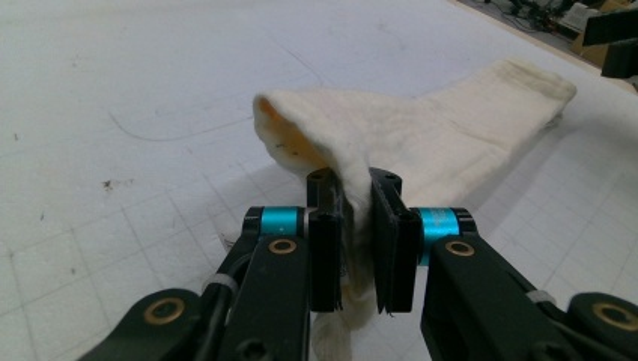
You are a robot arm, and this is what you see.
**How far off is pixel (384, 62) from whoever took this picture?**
Around 29.7 centimetres

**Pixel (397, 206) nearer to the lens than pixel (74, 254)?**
Yes

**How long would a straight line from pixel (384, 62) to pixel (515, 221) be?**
Around 18.0 centimetres

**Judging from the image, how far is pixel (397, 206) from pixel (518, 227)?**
Around 14.0 centimetres

